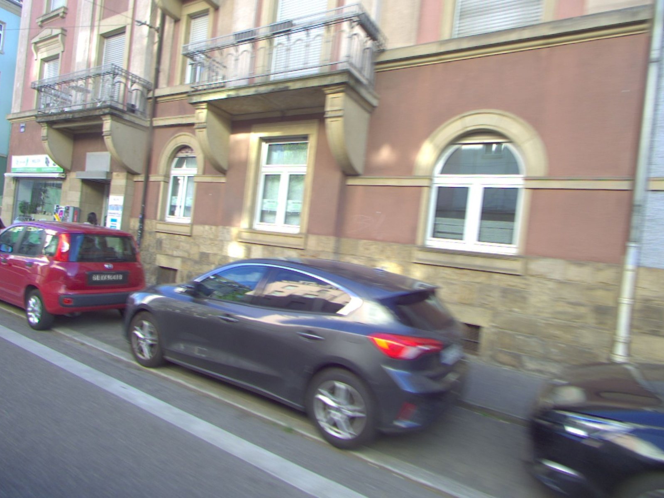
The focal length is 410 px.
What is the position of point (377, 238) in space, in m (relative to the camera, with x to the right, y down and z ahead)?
(0.84, -0.19, 7.58)

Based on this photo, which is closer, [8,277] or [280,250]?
[8,277]

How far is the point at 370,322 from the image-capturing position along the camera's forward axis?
339 centimetres

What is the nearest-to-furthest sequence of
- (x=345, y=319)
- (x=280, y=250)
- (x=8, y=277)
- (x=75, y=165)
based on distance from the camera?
(x=345, y=319), (x=8, y=277), (x=280, y=250), (x=75, y=165)

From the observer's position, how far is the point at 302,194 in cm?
828

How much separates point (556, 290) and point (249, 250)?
582cm

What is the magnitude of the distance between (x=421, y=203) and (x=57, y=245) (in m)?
5.75

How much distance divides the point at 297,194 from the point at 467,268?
395cm

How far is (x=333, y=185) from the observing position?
7853 mm

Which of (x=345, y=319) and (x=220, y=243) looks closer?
(x=345, y=319)

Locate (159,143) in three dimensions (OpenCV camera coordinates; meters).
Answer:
(-4.67, -2.73, 11.10)

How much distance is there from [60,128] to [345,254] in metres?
9.96

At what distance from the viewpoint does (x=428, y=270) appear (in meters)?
6.99

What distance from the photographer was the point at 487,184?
6.88m

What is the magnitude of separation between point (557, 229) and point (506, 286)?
3.55 ft

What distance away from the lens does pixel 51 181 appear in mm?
14063

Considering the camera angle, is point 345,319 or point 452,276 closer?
point 345,319

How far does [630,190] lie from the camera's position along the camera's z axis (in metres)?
5.67

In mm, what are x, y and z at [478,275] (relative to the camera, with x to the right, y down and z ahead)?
(2346, 413, 6590)

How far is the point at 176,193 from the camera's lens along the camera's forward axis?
11402 millimetres

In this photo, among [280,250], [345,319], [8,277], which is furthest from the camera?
[280,250]

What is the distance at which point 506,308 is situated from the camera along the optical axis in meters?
6.33

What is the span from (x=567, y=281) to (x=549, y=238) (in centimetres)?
65
